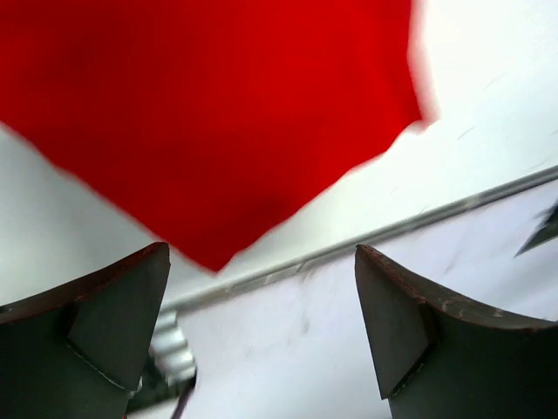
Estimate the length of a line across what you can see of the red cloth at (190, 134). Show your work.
Real span ≈ 18.2 cm
Edge pixels: (21, 134), (398, 134)
Span in the image = 398 - 21 = 377 px
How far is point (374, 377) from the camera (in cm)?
47.4
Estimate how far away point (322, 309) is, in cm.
29.1
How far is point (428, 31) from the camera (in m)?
0.165
